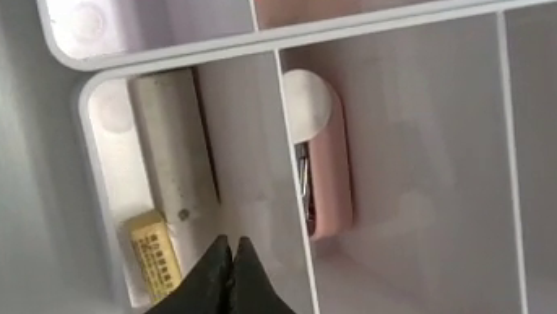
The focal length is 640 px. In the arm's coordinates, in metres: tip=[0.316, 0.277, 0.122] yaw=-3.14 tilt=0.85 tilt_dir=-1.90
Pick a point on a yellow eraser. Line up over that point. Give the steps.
Yellow eraser: pixel (148, 228)
Spot straight below the gripper: (152, 199)
Error right in the image ≈ -0.004 m
Error up in the image ≈ -0.008 m
Image right, in the arm's axes = (cos(yaw), sin(yaw)) = (cos(-3.14), sin(-3.14)) = (-1.000, -0.002)
Image up, in the arm's axes = (-sin(yaw), cos(yaw)) = (0.002, -1.000)
Move = error right * image right + error up * image up = -0.004 * (-1.000, -0.002) + (-0.008) * (0.002, -1.000) = (0.004, 0.008) m
Goal = tip + move = (0.316, 0.277) + (0.004, 0.008) = (0.320, 0.285) m
Distance to move = sqrt(0.004^2 + 0.008^2) = 0.009 m
Lined up to begin with (within 0.02 m)? 0.009 < 0.02, so yes
